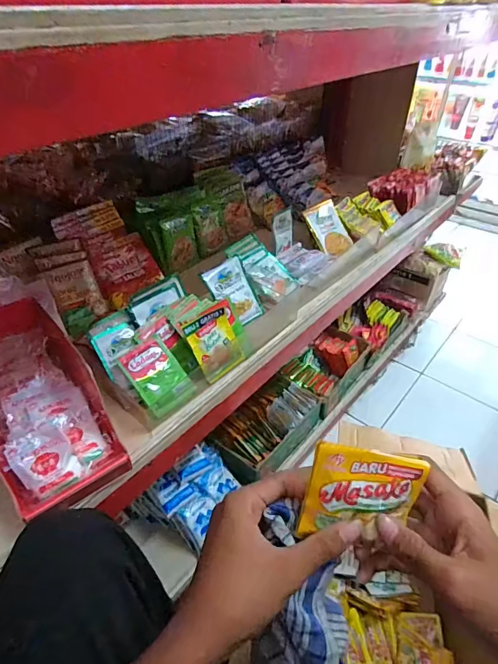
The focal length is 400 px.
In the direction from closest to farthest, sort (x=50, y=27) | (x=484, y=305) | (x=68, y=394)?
(x=50, y=27), (x=68, y=394), (x=484, y=305)

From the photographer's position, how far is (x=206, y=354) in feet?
1.783

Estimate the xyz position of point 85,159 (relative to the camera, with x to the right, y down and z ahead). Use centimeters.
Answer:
(-31.5, -33.4, 77.1)

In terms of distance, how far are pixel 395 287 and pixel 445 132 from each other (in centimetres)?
138.4

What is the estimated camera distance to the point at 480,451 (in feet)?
3.975

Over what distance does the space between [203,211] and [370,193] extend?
0.414 meters

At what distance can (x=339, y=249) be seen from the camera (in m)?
0.836

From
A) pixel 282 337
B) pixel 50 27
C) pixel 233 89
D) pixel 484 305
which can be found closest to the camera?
pixel 50 27

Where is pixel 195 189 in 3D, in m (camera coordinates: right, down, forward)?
(-0.115, -0.304, 0.852)

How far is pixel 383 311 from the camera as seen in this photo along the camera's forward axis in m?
1.284

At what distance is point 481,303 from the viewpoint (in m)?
1.817

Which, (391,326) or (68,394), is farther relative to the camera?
(391,326)

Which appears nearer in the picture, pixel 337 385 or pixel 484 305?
pixel 337 385

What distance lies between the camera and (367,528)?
30.3cm

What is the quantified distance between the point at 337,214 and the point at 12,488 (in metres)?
0.746

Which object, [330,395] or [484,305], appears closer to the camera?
[330,395]

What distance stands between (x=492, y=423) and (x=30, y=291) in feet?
4.178

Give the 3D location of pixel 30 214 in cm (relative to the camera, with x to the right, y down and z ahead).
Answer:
(-37.5, -20.2, 68.4)

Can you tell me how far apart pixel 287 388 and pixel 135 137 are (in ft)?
2.109

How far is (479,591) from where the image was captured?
0.257 metres

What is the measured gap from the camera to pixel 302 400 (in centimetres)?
96.4

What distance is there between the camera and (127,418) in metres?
0.499

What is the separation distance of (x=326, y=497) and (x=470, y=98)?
7.955ft
